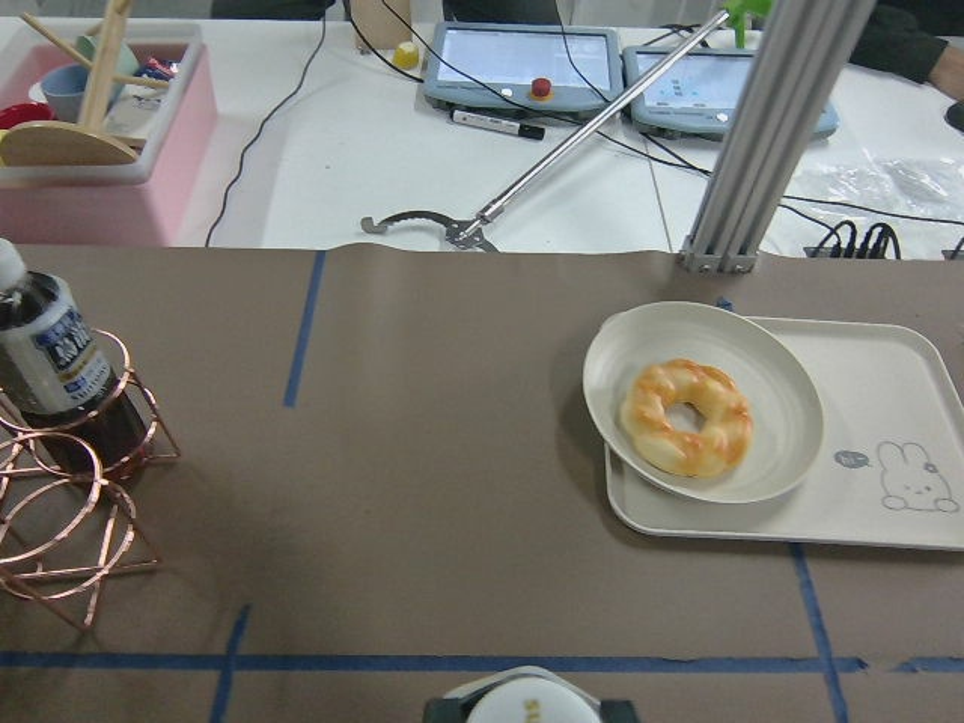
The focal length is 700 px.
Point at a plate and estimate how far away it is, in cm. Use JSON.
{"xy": [648, 335], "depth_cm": 62.2}
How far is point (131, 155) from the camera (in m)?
0.746
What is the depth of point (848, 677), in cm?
46.5
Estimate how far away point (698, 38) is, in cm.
105.2
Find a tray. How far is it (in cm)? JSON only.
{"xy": [881, 485], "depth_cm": 55.5}
